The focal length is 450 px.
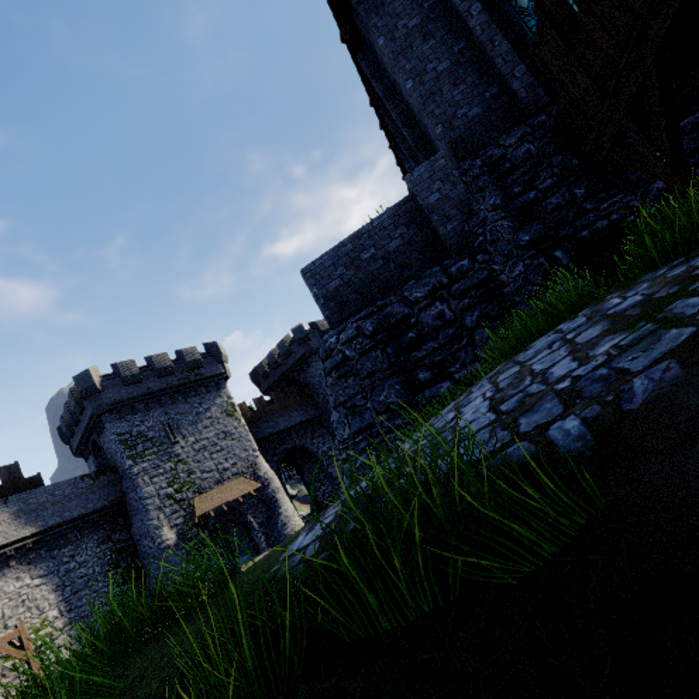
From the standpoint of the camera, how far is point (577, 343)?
3.27m

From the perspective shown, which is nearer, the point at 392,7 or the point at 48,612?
the point at 392,7

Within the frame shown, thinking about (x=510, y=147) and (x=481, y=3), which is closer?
(x=510, y=147)

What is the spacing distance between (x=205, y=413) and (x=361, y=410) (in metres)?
28.9

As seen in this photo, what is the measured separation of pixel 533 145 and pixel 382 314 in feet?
16.2

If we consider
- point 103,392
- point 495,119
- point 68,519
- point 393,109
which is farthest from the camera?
point 103,392

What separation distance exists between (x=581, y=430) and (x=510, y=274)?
25.7 ft

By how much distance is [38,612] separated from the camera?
24180 mm

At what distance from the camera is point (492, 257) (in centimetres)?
964

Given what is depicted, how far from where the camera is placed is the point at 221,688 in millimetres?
1684

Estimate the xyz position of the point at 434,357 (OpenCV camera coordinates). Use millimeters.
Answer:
(1775, 192, 9520)

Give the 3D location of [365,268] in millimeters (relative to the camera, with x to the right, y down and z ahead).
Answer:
(377, -1934, 11095)

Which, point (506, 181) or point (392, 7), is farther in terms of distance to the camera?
point (392, 7)

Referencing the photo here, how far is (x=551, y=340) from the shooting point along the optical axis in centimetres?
399

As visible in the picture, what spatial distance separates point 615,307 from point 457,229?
713 centimetres

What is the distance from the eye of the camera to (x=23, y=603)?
23.9 meters

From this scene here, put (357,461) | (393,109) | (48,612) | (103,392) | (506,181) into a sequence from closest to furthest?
1. (357,461)
2. (506,181)
3. (393,109)
4. (48,612)
5. (103,392)

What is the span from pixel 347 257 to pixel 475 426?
28.7ft

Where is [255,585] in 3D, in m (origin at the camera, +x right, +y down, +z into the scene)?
(-0.59, 1.48, 2.73)

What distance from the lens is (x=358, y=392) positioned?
9.49 metres

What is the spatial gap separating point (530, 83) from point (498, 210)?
10.7 feet

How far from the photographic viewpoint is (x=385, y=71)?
550 inches

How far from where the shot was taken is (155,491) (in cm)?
3043
